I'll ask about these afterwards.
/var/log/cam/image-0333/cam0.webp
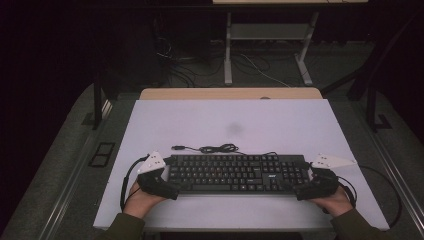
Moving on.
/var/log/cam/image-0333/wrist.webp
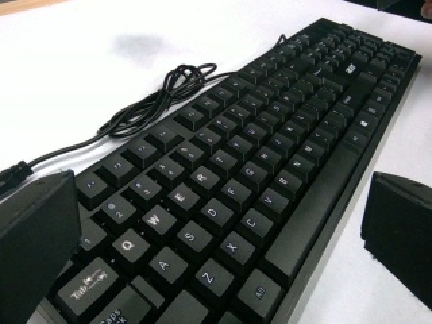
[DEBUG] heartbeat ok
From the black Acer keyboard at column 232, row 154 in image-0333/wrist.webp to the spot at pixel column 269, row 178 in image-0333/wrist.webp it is 3 centimetres.
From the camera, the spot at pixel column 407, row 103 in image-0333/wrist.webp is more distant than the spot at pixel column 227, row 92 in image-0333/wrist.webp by 7 centimetres.
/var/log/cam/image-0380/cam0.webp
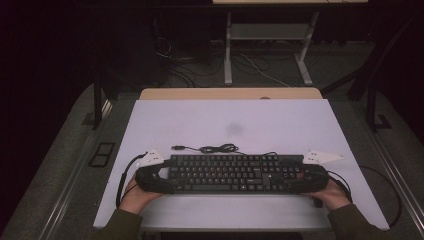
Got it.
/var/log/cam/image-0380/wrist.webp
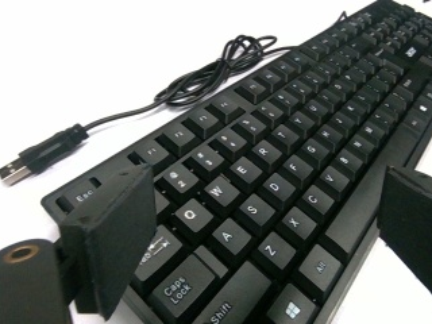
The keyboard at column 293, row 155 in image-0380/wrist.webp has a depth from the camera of 17 centimetres.
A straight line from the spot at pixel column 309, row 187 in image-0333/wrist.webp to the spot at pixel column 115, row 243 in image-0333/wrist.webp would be 12 centimetres long.
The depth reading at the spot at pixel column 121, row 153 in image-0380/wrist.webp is 16 centimetres.
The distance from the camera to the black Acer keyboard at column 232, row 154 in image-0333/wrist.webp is 19 centimetres.
